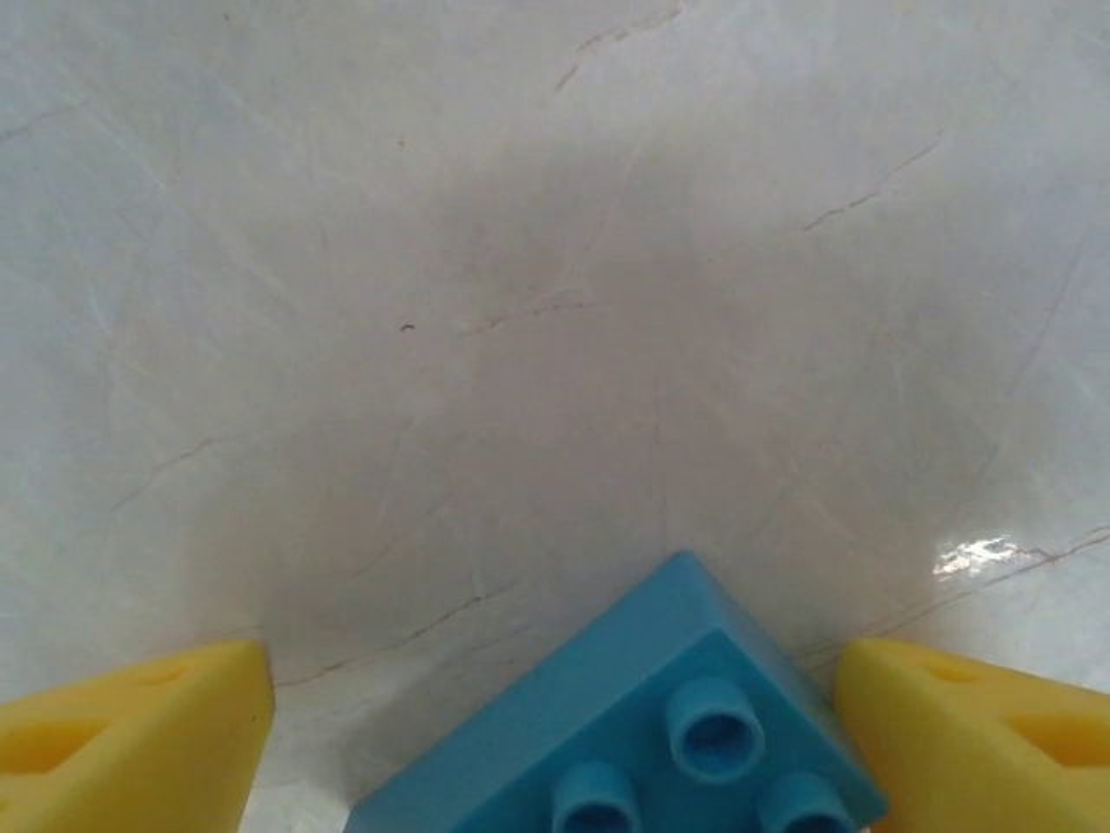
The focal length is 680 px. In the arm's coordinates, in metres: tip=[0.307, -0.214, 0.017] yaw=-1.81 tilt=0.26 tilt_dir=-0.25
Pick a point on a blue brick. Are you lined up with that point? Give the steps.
Blue brick: at (694, 695)
Spot straight below the gripper: (550, 676)
Gap right in the picture ≈ 0.015 m
Gap up in the picture ≈ 0.010 m (as if seen from straight overhead; perspective puts the point's pixel below the landing spot)
Picture right, in the arm's axes = (cos(yaw), sin(yaw)) = (cos(-1.81), sin(-1.81)) = (-0.237, -0.972)
Picture up, in the arm's axes = (-sin(yaw), cos(yaw)) = (0.972, -0.237)
Move = gap right × picture right + gap up × picture up = 0.015 × (-0.237, -0.972) + 0.010 × (0.972, -0.237) = (0.006, -0.017) m
Target = tip + move = (0.307, -0.214) + (0.006, -0.017) = (0.313, -0.231) m
Length of the move = √(0.006² + (-0.017)²) = 0.018 m
Lined up (within 0.02 m)? 0.018 < 0.02, so yes
